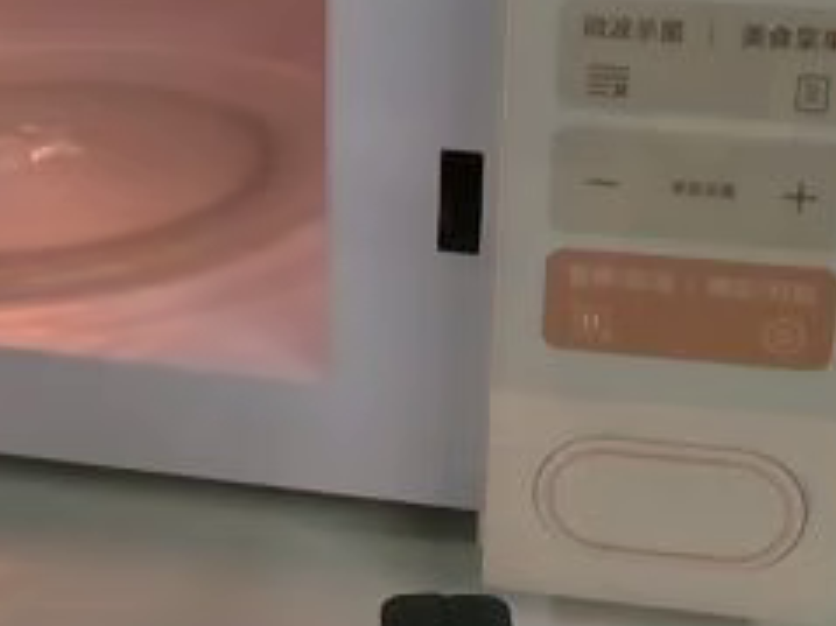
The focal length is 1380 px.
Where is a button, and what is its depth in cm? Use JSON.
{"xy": [708, 505], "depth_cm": 29.4}
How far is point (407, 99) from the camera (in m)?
0.282
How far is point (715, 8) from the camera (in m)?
0.259
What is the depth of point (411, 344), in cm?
31.7
